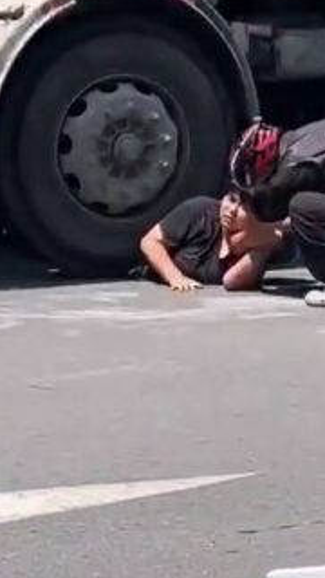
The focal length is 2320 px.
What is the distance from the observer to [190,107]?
481 inches

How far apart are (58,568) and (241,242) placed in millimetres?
5133

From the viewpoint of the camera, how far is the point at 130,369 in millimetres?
9599

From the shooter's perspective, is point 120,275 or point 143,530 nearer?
point 143,530

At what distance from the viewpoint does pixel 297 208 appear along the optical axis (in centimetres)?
1120

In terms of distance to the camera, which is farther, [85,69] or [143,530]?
[85,69]

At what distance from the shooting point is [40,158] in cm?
1200

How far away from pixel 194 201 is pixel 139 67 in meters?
0.86

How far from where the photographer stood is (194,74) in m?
12.2

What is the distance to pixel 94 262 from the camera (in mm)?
12164

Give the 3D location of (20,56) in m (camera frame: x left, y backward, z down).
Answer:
(0.72, -11.80, -1.17)

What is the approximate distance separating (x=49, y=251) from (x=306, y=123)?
6.91 feet

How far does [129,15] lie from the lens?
12172mm

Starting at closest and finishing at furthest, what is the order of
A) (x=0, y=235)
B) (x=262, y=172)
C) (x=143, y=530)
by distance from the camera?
(x=143, y=530)
(x=262, y=172)
(x=0, y=235)

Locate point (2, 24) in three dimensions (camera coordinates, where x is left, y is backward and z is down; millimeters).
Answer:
(807, -11794, -1336)

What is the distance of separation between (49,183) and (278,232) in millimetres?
1300

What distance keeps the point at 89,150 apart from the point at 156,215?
1.74 ft

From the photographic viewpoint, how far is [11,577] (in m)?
6.48

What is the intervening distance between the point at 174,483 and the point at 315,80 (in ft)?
19.2

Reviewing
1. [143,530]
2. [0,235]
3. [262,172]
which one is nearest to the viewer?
[143,530]

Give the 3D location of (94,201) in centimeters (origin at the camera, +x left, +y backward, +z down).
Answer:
(35, -1212, -46)

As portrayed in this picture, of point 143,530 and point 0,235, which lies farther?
point 0,235

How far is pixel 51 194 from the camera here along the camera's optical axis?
1204 cm
